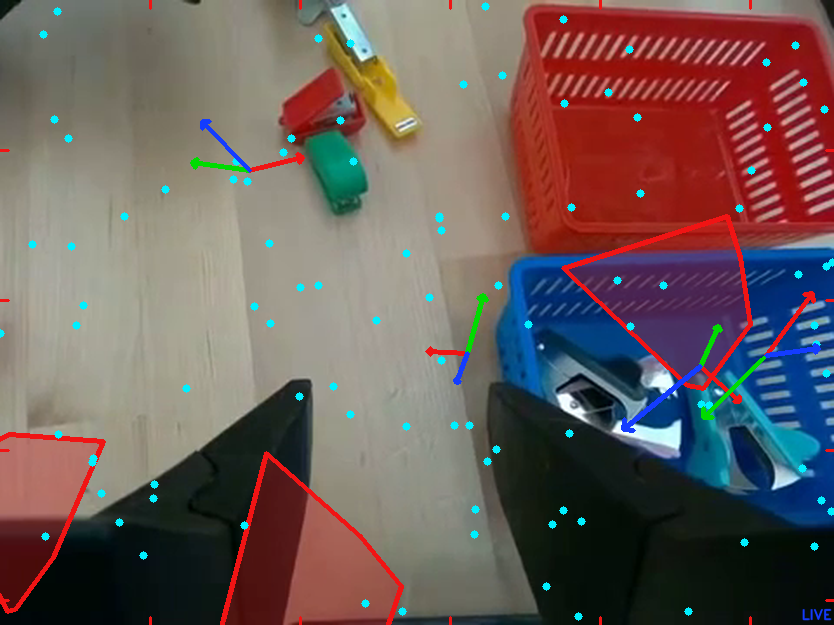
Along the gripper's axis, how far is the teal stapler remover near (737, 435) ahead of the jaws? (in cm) 11.9 cm.
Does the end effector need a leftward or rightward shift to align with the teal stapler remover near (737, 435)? Right.
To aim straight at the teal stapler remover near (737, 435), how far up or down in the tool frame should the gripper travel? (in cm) Down: 8.4 cm.
